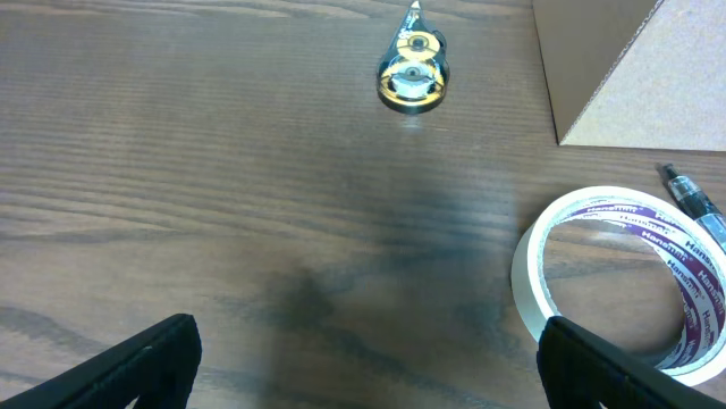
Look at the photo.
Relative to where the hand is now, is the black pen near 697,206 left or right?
From the hand's current position, the black pen near 697,206 is to the right.
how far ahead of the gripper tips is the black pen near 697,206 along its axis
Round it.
Along where the gripper points, the separation between its tips and the black pen near 697,206 is 0.10 meters.
